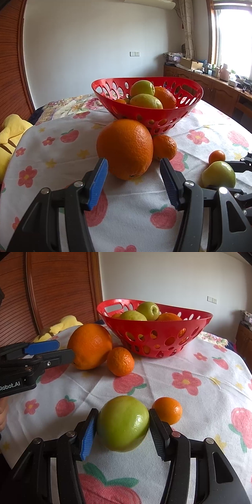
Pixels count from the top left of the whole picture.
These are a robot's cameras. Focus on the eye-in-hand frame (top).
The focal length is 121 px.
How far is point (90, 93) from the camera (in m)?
1.937
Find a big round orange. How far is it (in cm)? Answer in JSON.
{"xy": [124, 148], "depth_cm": 13.3}
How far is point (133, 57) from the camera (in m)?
1.806
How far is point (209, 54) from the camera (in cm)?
134.6
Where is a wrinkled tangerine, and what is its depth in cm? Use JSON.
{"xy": [164, 146], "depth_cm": 17.4}
